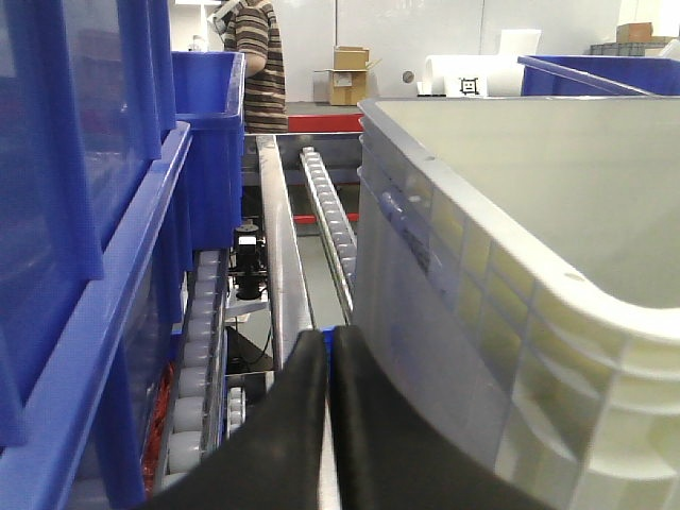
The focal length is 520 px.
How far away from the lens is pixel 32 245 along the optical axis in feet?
0.66

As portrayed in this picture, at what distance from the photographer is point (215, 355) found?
0.47 m

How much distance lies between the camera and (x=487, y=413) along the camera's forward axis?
213 mm

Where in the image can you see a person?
(256, 64)

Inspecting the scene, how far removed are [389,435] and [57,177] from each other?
19.6cm

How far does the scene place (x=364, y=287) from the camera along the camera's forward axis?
435mm

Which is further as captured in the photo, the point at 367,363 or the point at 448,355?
the point at 448,355

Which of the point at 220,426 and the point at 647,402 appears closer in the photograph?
the point at 647,402

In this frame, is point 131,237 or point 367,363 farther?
point 131,237

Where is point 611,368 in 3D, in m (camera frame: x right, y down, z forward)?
(0.083, 0.040, 0.154)

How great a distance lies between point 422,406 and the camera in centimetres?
29.8

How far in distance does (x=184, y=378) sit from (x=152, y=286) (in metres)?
0.09

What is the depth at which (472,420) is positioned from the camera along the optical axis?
229 mm

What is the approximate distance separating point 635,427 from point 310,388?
12.5 centimetres

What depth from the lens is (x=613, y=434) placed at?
16.2cm

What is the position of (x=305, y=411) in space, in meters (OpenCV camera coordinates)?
(-0.003, 0.028, 0.083)

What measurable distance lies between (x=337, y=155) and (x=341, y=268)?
16.03 inches

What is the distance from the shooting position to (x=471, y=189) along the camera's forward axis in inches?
9.33
